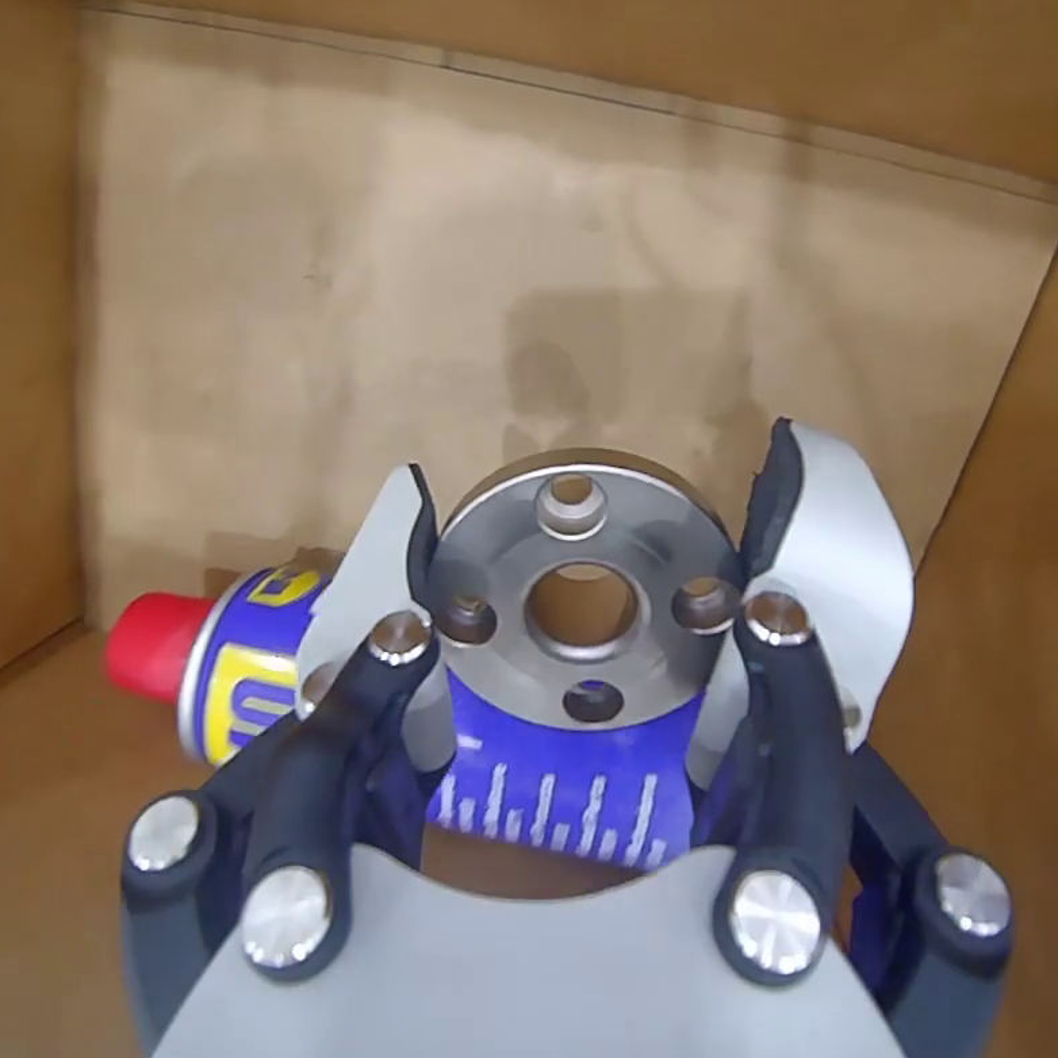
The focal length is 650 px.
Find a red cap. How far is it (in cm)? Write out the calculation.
Position in the image: (152, 639)
Endpoints: (133, 690), (170, 594)
Size in the image = sqrt((170 - 133)**2 + (690 - 594)**2) = 103 px
Actual size ~ 3.0 cm
Depth = focal length * actual size / size in the image = 650 * 3.0 / 103 = 18.9 cm
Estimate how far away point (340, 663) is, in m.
0.090
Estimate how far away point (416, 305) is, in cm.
19.7
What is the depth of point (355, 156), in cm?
18.6
